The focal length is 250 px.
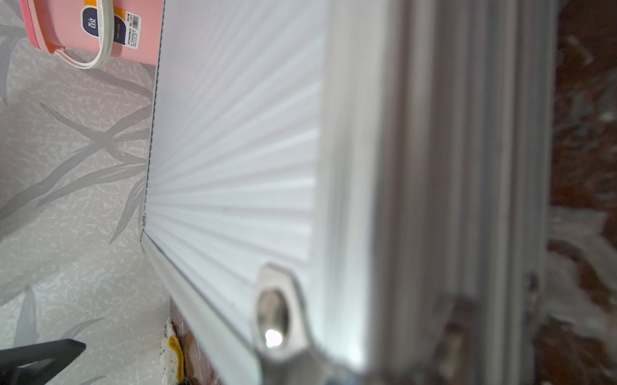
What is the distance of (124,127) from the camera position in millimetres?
599

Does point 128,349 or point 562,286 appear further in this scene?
point 128,349

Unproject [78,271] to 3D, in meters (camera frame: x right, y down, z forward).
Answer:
(-0.510, 0.164, 0.531)

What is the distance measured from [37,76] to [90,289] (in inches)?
17.12

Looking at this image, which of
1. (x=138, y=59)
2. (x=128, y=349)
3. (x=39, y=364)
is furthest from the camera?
(x=128, y=349)

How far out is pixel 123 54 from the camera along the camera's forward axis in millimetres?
418

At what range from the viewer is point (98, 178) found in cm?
56.2

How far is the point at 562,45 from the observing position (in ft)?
0.234

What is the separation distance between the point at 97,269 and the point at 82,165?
8.70 inches

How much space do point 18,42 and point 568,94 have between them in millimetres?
821

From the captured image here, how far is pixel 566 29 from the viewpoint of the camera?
7.1 centimetres

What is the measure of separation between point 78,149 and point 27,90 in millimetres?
129

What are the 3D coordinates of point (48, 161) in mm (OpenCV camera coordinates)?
(-549, -61, 514)

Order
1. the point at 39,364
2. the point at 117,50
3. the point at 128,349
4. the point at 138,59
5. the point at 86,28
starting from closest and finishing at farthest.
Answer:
the point at 39,364 < the point at 86,28 < the point at 117,50 < the point at 138,59 < the point at 128,349

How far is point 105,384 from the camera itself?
1.798ft

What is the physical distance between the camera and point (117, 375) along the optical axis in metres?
0.563

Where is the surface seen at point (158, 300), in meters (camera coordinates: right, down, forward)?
(-0.387, 0.261, 0.620)

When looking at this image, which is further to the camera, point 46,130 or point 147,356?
point 147,356

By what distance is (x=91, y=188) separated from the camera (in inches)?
21.81

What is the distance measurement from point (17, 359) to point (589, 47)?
278 mm

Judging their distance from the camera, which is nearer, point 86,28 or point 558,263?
point 558,263

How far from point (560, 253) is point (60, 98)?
2.583 ft

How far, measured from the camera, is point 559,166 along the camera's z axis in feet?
0.232
